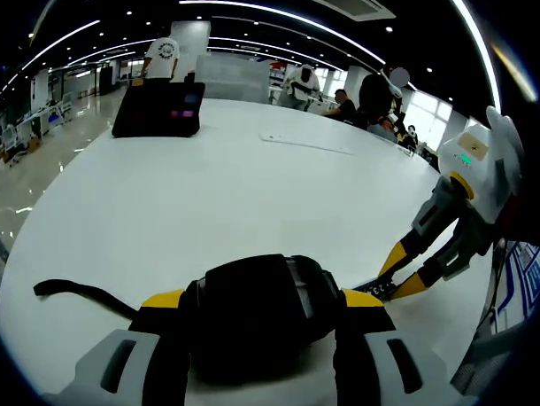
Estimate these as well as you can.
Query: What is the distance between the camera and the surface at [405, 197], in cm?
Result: 41cm
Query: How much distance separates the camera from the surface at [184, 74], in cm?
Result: 371cm
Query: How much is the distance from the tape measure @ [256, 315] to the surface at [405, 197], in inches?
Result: 20in
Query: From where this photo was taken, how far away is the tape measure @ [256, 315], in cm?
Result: 6cm
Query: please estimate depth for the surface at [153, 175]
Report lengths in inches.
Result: 10in
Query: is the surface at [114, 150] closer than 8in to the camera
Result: no
